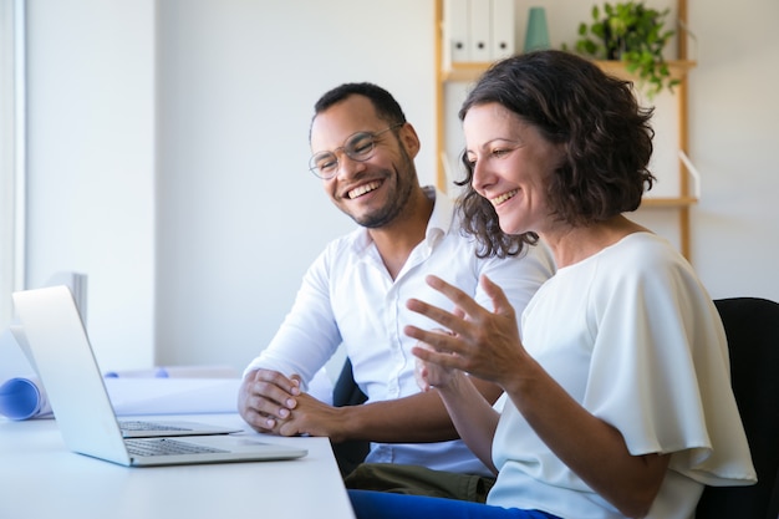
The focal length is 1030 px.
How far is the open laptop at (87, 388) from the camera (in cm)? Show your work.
Edges: (16, 292), (265, 460)
True size ≈ 39.6 cm
Apparent size = √((265 - 16)² + (460 - 292)²) = 300 px
Distance = focal length · true size / apparent size = 1030 · 39.6 / 300 = 136.0 cm
